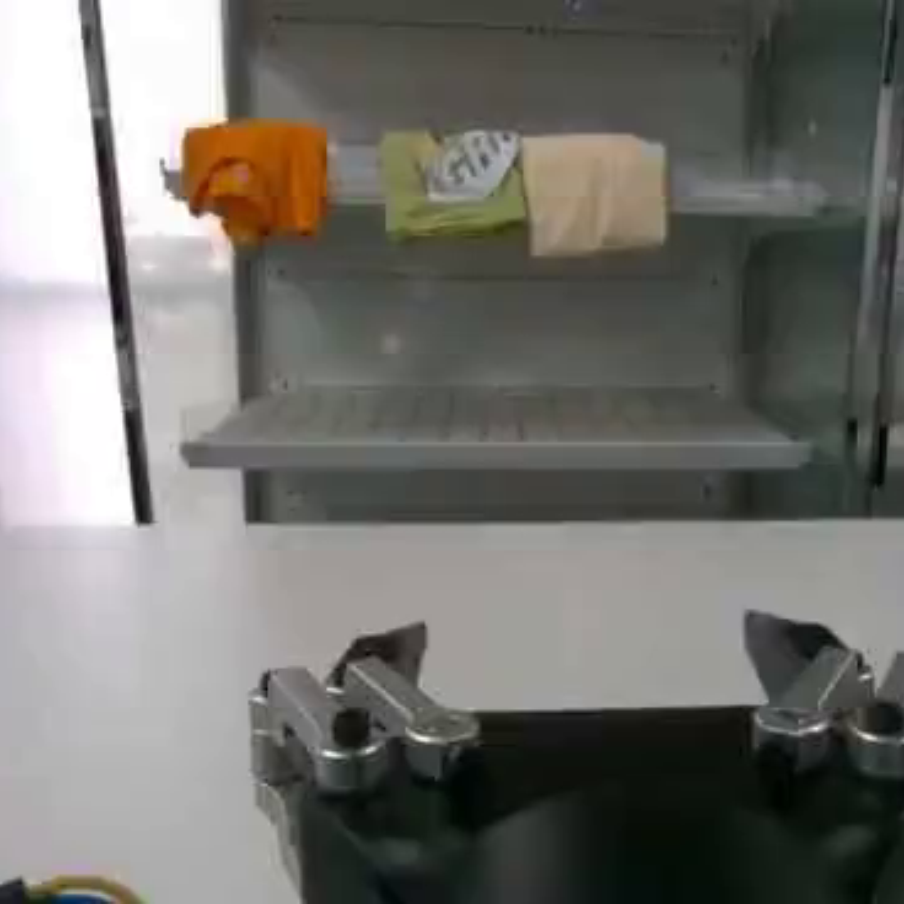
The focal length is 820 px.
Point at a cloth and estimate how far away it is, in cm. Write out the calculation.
Location: (593, 173)
Edges: (526, 196), (666, 196)
Size in the image = 666 - 526 = 140 px
Physical size ≈ 19.1 cm
Distance = focal length · physical size / size in the image = 820 · 19.1 / 140 = 111.9 cm
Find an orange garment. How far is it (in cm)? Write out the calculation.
Location: (254, 178)
Edges: (183, 181), (325, 181)
Size in the image = 325 - 183 = 142 px
Physical size ≈ 18.6 cm
Distance = focal length · physical size / size in the image = 820 · 18.6 / 142 = 107.4 cm
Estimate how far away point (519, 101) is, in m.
1.449
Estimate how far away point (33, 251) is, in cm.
164.6
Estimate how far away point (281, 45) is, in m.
1.401
